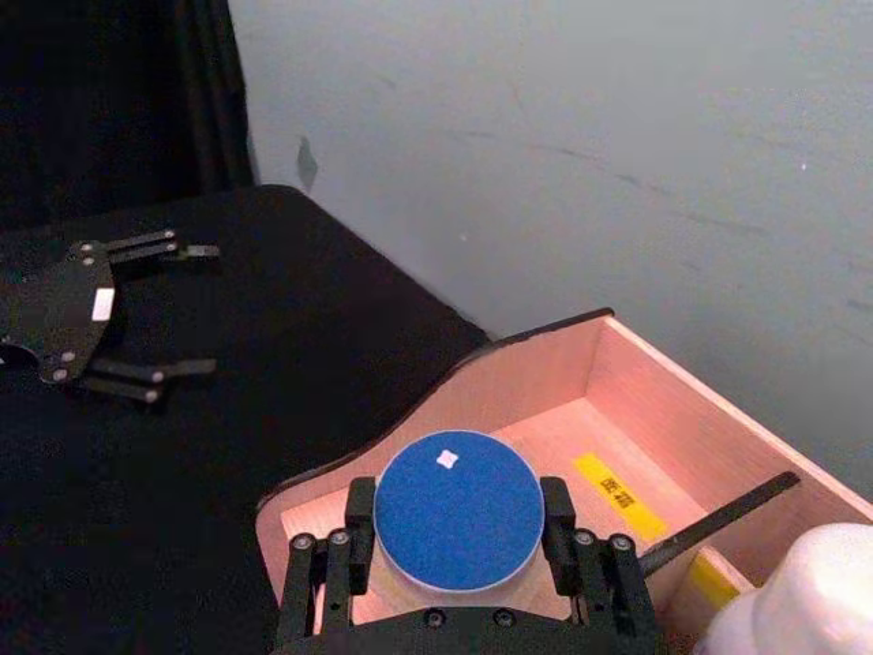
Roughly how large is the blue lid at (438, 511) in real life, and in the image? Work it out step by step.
Actual size ≈ 4.6 cm
Edge pixels: (374, 511), (543, 511)
Size in the image = 543 - 374 = 169 px
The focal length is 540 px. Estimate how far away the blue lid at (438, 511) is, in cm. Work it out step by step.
Depth = focal length × actual size / size in the image = 540 × 4.6 / 169 = 14.7 cm
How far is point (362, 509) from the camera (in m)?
0.145
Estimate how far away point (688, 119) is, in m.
0.275
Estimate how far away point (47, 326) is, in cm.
26.2
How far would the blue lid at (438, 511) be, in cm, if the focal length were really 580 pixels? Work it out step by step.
Depth = focal length × actual size / size in the image = 580 × 4.6 / 169 = 15.8 cm
